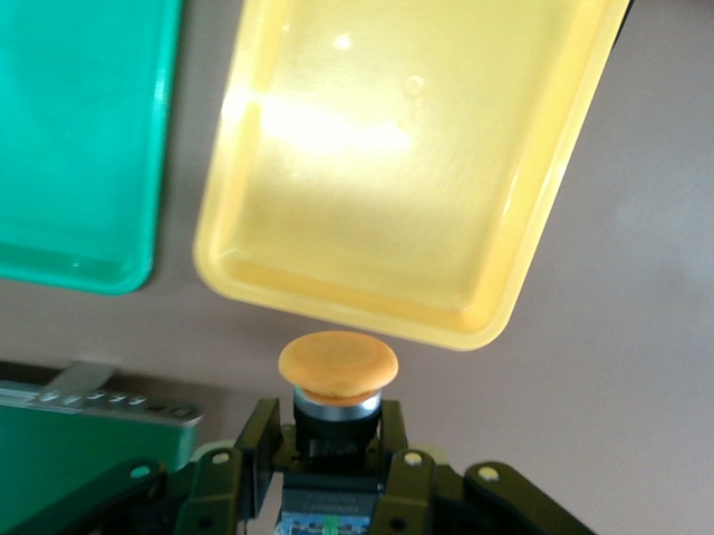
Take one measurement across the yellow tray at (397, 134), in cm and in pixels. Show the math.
Real span: about 26.7 cm
Opposite edges: (223, 106), (560, 178)
Apparent span = sqrt((560 - 223)^2 + (178 - 106)^2) = 345 px
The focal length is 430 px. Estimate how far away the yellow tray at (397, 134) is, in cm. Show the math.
Distance from the camera = focal length * real span / apparent span = 430 * 26.7 / 345 = 33.3 cm
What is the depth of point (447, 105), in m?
0.348
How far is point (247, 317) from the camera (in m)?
0.375
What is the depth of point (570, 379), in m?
0.427
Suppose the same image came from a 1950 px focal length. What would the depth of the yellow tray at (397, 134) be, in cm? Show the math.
Distance from the camera = focal length * real span / apparent span = 1950 * 26.7 / 345 = 150.9 cm
